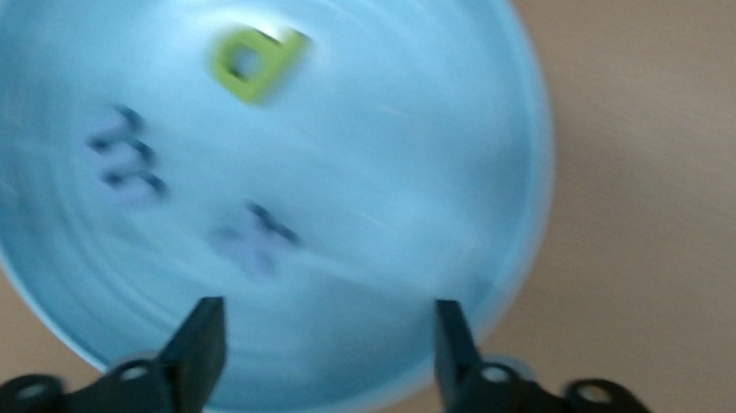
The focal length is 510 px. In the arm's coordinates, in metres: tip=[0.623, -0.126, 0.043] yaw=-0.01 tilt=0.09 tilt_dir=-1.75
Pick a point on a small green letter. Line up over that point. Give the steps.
Small green letter: pixel (248, 62)
Spot straight below the gripper: (335, 285)
Offset right in the picture ~ -0.029 m
Offset up in the picture ~ 0.088 m
Picture right, in the arm's axes = (cos(yaw), sin(yaw)) = (cos(-0.01), sin(-0.01)) = (1.000, -0.010)
Picture up, in the arm's axes = (-sin(yaw), cos(yaw)) = (0.010, 1.000)
Move = offset right * picture right + offset up * picture up = -0.029 * (1.000, -0.010) + 0.088 * (0.010, 1.000) = (-0.028, 0.088) m
New position = tip + move = (0.623, -0.126) + (-0.028, 0.088) = (0.595, -0.038) m
Distance to move = sqrt((-0.028)**2 + 0.088**2) = 0.092 m
Lined up to begin with (within 0.02 m)? 0.092 >= 0.02, so no
